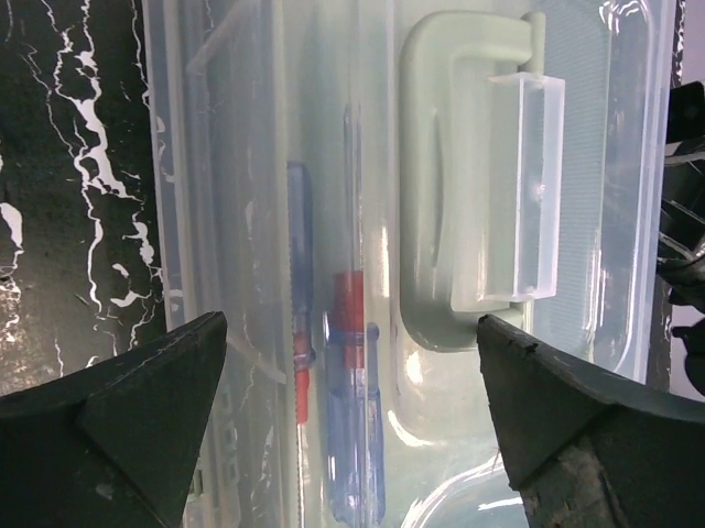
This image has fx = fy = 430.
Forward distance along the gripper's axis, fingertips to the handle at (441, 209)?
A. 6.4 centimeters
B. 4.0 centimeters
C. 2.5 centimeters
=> C. 2.5 centimeters
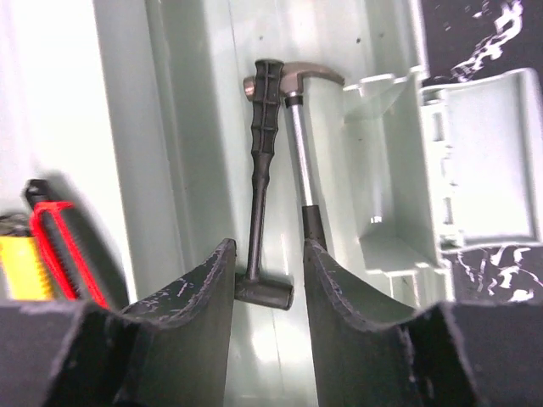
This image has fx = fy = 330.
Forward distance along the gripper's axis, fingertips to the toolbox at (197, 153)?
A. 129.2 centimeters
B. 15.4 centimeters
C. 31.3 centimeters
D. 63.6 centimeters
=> B. 15.4 centimeters
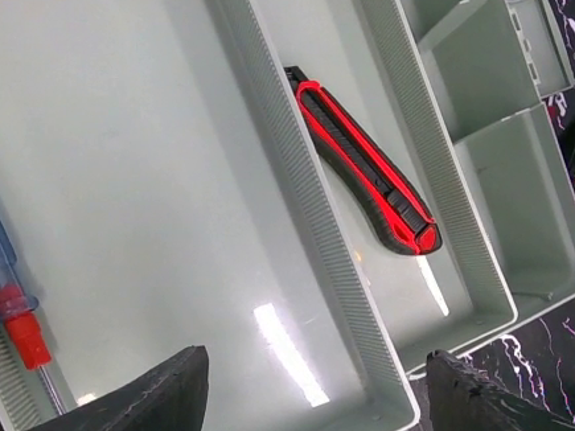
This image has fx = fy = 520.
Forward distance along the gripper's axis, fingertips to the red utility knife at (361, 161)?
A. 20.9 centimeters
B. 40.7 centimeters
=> A. 20.9 centimeters
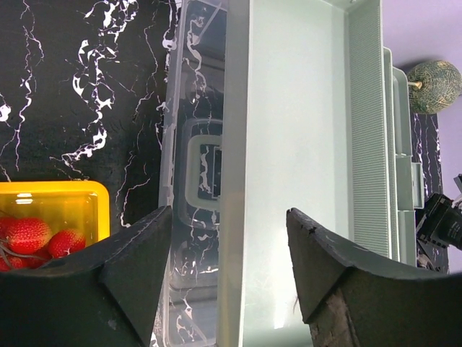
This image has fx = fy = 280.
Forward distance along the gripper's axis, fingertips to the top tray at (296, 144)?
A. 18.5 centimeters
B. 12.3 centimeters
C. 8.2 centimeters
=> B. 12.3 centimeters
